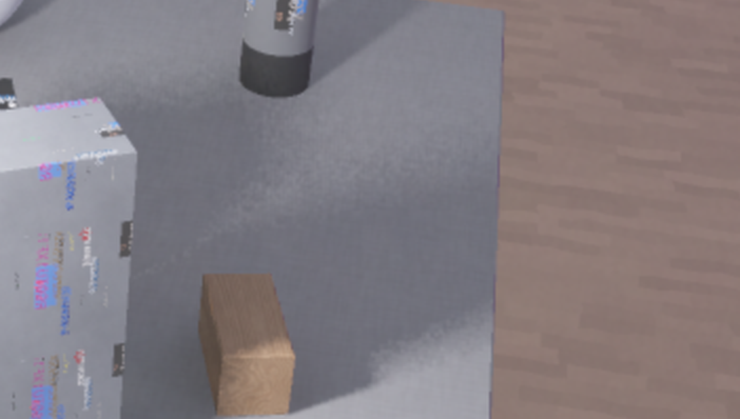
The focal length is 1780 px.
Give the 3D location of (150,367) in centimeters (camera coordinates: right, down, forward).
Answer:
(-14.4, 10.4, 116.5)

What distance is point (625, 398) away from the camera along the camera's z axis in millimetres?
2395

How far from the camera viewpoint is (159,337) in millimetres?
1192

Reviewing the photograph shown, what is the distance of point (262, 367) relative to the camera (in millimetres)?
1116

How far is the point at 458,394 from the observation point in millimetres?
1184

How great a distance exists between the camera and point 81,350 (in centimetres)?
102.4

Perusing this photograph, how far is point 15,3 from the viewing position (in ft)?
4.848

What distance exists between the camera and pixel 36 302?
99.0cm

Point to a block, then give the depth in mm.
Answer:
[245, 344], 1118 mm

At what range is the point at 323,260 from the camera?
50.99 inches
